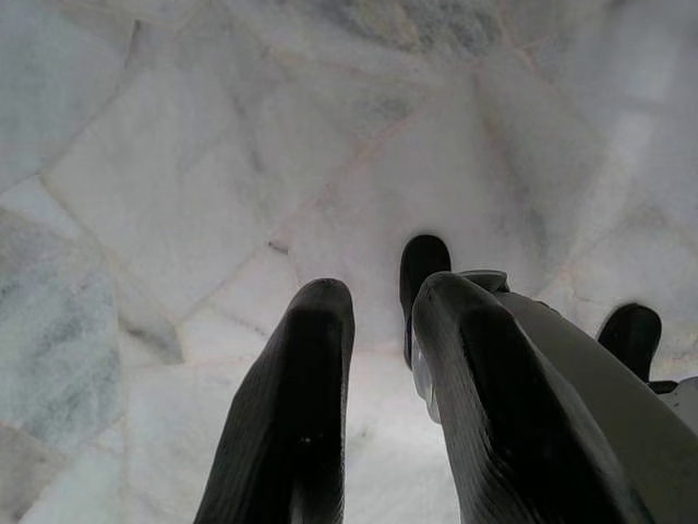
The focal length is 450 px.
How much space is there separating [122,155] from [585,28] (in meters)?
0.696

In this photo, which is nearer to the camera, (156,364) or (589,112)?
(589,112)

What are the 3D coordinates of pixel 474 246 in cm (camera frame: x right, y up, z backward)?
(17.6, 2.1, -64.2)

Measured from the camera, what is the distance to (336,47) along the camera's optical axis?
0.635 meters

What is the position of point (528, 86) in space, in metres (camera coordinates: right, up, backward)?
(0.249, 0.246, -0.627)

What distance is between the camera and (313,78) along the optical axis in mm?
639

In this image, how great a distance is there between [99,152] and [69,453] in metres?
0.484

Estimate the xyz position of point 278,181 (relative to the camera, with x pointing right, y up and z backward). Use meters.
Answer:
(-0.108, 0.115, -0.653)

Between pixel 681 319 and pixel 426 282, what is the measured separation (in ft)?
2.297

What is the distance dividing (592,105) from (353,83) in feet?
1.112

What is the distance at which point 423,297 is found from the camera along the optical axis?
0.315 ft

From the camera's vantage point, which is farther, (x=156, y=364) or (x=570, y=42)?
(x=156, y=364)

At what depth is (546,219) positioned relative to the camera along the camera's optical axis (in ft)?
2.084

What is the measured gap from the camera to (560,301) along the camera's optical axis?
0.640 meters

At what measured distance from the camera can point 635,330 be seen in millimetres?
629

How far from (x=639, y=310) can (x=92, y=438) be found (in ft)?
2.816

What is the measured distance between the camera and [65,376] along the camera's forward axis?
2.317 ft

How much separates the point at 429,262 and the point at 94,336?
0.531 m

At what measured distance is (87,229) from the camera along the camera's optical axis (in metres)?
0.686

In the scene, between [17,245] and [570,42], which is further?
[17,245]

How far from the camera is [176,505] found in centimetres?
70.7
